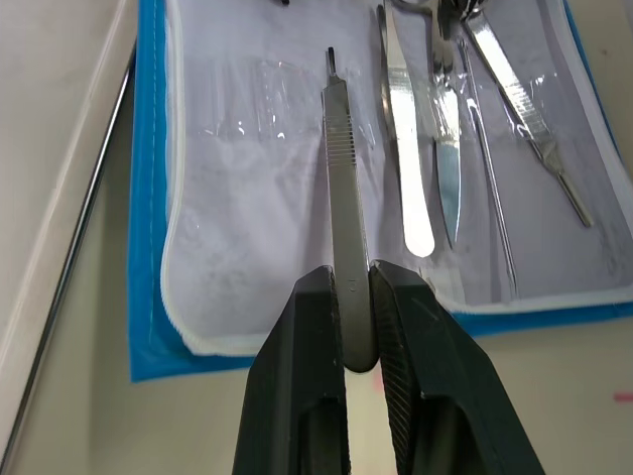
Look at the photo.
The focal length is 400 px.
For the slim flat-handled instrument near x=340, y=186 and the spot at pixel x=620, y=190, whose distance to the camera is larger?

The spot at pixel x=620, y=190 is the more distant one.

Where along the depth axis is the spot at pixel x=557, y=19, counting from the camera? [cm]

It's 17.7 centimeters away.

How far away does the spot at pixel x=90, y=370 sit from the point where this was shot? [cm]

I'd say 13.1 centimeters.

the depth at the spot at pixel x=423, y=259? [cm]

Roughly 14.0 centimeters.

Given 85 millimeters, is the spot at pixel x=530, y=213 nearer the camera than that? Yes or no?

no

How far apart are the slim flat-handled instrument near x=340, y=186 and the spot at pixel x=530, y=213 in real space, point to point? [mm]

Around 81 millimeters, point to point.

